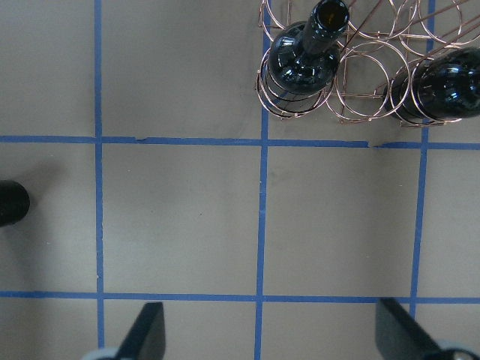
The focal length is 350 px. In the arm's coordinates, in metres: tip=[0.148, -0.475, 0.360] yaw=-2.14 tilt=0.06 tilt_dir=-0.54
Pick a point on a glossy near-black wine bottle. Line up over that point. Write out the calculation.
Glossy near-black wine bottle: at (304, 56)
Where the gripper would land: (251, 209)
Error right in the picture ≈ 0.047 m
Error up in the picture ≈ 0.166 m
Picture right, in the arm's axes = (cos(yaw), sin(yaw)) = (cos(-2.14), sin(-2.14)) = (-0.539, -0.842)
Picture up, in the arm's axes = (-sin(yaw), cos(yaw)) = (0.842, -0.539)
Move = error right × picture right + error up × picture up = 0.047 × (-0.539, -0.842) + 0.166 × (0.842, -0.539) = (0.114, -0.129) m
New position = tip + move = (0.148, -0.475) + (0.114, -0.129) = (0.262, -0.604) m
Distance to move = √(0.114² + (-0.129)²) = 0.172 m
Lined up before moving (within 0.02 m)? 0.172 ≥ 0.02, so no
